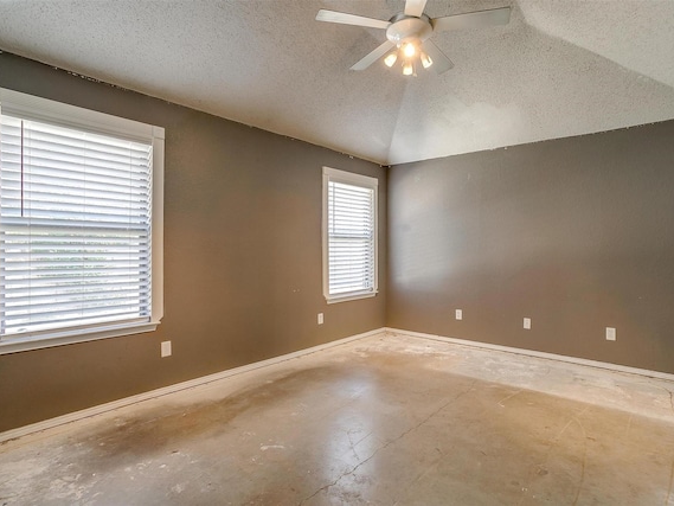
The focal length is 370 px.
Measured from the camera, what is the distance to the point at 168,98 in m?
3.07

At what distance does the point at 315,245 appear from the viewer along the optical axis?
426cm

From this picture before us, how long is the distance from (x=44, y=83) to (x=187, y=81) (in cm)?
89

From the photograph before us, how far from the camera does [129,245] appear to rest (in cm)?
288

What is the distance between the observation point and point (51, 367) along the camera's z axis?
2.54 meters

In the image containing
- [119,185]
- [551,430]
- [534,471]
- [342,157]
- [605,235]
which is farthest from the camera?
[342,157]

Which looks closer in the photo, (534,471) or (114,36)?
(534,471)

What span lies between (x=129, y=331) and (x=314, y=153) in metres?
2.57

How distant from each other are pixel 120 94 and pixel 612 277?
457 centimetres

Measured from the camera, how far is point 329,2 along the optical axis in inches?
99.5

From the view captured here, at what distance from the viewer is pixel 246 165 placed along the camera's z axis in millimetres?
3614

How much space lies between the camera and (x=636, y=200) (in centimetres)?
336

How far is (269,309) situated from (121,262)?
4.67 feet

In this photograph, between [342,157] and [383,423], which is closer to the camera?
[383,423]

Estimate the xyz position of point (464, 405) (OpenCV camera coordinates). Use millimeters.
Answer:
(956, 1138, 2724)

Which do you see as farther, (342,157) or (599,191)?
(342,157)

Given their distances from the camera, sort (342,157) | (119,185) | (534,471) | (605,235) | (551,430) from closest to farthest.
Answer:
(534,471)
(551,430)
(119,185)
(605,235)
(342,157)

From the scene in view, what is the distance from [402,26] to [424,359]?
3.10 meters

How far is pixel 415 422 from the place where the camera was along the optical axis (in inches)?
98.0

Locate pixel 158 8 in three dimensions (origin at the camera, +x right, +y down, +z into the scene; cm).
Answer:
(-109, -149, 232)

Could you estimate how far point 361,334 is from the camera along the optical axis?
4884 millimetres

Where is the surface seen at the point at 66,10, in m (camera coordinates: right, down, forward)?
(-1.55, -1.40, 2.21)

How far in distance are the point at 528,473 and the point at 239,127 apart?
345cm
